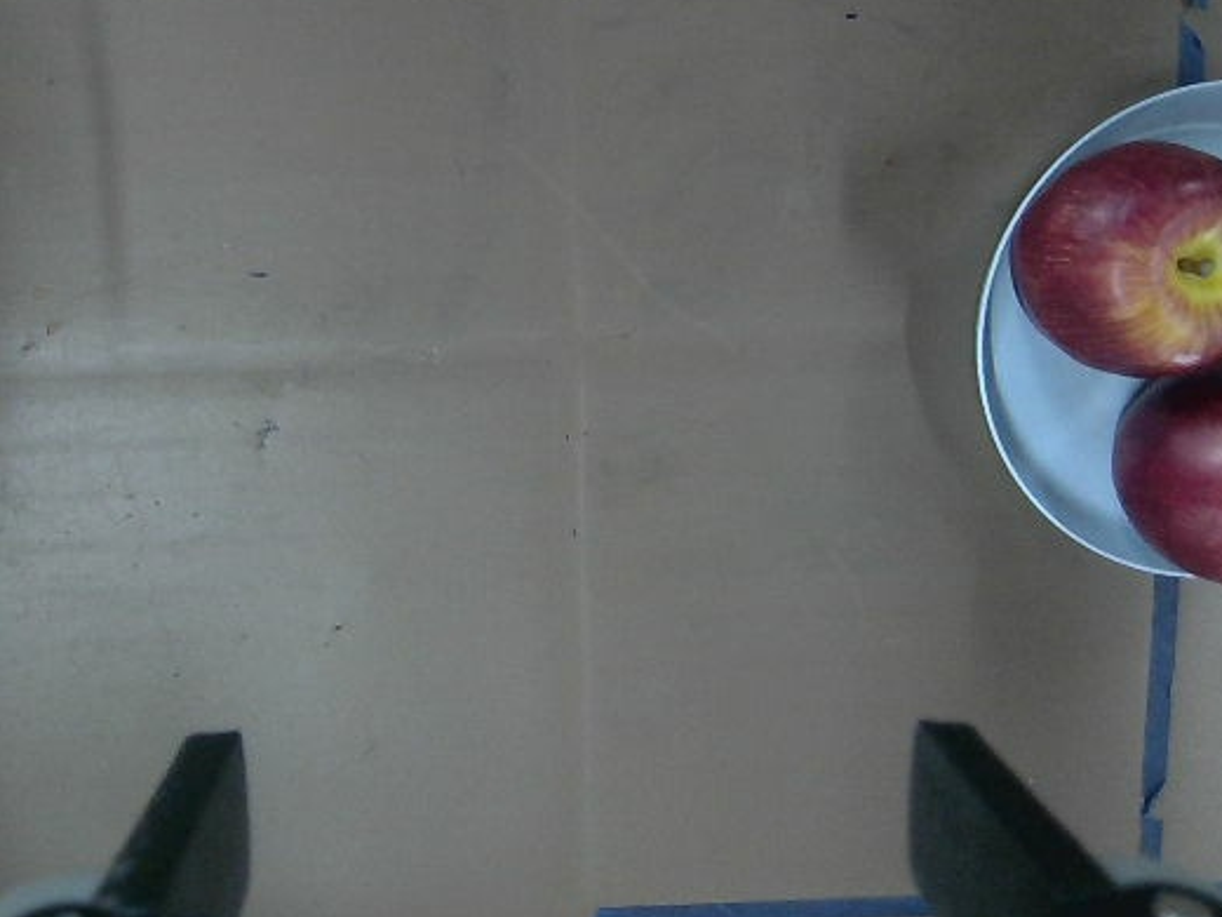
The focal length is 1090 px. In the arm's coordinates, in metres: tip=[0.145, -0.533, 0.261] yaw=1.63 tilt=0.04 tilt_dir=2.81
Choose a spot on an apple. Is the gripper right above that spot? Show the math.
Apple: pixel (1126, 248)
Spot straight below the gripper: (518, 467)
Error right in the image ≈ 0.191 m
Error up in the image ≈ 0.078 m
Image right, in the arm's axes = (cos(yaw), sin(yaw)) = (cos(1.63), sin(1.63)) = (-0.059, 0.998)
Image up, in the arm's axes = (-sin(yaw), cos(yaw)) = (-0.998, -0.059)
Move = error right · image right + error up · image up = 0.191 · (-0.059, 0.998) + 0.078 · (-0.998, -0.059) = (-0.089, 0.186) m
Target = tip + move = (0.145, -0.533) + (-0.089, 0.186) = (0.056, -0.347) m
Distance to move = √((-0.089)² + 0.186²) = 0.206 m
Lined up (within 0.02 m)? 0.206 ≥ 0.02, so no
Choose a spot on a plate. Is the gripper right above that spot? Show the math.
Plate: pixel (1053, 407)
Spot straight below the gripper: (518, 467)
Error right in the image ≈ 0.204 m
Error up in the image ≈ 0.020 m
Image right, in the arm's axes = (cos(yaw), sin(yaw)) = (cos(1.63), sin(1.63)) = (-0.059, 0.998)
Image up, in the arm's axes = (-sin(yaw), cos(yaw)) = (-0.998, -0.059)
Move = error right · image right + error up · image up = 0.204 · (-0.059, 0.998) + 0.020 · (-0.998, -0.059) = (-0.032, 0.202) m
Target = tip + move = (0.145, -0.533) + (-0.032, 0.202) = (0.113, -0.331) m
Distance to move = √((-0.032)² + 0.202²) = 0.205 m
Lined up (within 0.02 m)? 0.205 ≥ 0.02, so no
